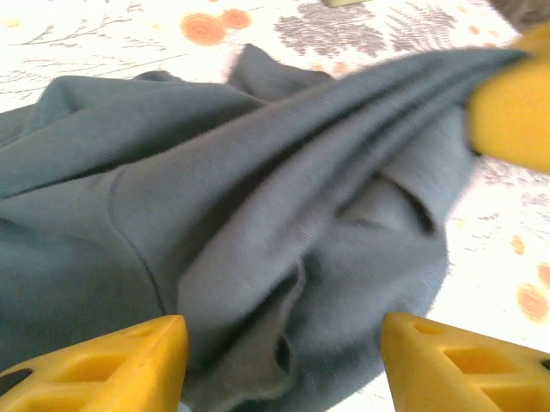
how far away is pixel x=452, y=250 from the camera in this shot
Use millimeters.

298 mm.

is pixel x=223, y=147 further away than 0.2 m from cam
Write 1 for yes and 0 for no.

0

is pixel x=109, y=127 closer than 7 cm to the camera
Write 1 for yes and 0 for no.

0

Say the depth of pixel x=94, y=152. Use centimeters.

16 cm.

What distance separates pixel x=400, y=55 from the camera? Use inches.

16 in.

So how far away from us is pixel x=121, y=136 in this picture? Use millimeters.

160 mm.

